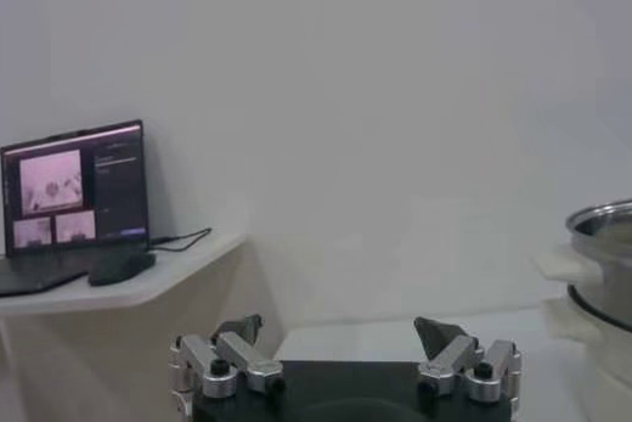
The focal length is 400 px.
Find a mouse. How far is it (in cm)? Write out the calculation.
Location: (120, 265)
Edges: (89, 275), (155, 256)
Span in the image = sqrt((155 - 89)^2 + (275 - 256)^2) = 69 px
Real span: about 9.5 cm
Distance = focal length * real span / span in the image = 400 * 9.5 / 69 = 55.1 cm
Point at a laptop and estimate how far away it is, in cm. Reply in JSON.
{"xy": [74, 184], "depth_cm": 82.7}
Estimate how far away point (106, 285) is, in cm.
54.2
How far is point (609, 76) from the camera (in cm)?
65.1
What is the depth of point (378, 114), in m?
0.735
